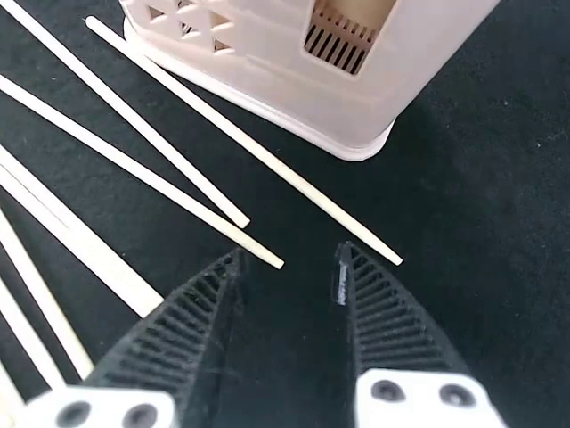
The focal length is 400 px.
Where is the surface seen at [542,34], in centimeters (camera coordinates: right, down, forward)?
(14.6, -9.6, 22.4)

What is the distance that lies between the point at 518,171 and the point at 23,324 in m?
0.235

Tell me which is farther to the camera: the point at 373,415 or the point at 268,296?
the point at 268,296

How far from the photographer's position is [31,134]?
18.5cm

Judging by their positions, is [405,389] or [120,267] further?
[120,267]

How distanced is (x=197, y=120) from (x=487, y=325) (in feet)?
0.534

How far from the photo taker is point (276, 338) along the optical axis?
0.564 ft

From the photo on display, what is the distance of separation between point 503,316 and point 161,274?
0.153 meters

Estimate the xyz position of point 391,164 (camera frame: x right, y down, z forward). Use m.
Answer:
(0.054, -0.021, 0.197)

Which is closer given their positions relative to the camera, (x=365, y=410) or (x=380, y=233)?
(x=365, y=410)

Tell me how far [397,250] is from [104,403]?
0.142 m

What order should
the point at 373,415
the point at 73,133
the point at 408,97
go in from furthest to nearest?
the point at 73,133
the point at 408,97
the point at 373,415

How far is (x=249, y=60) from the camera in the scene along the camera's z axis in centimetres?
16.5

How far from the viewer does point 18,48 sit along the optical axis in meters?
0.194

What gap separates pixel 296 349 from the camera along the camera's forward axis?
17.2cm

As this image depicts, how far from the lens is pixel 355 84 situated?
146 mm

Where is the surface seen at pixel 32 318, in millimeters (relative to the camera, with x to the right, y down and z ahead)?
(-101, 45, 166)

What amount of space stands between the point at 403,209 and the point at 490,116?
0.071 m

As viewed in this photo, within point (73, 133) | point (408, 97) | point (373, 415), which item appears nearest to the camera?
point (373, 415)

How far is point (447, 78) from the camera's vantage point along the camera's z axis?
21.2 centimetres

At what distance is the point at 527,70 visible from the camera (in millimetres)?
217

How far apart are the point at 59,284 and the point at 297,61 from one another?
0.132m

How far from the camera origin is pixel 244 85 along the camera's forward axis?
0.186 metres
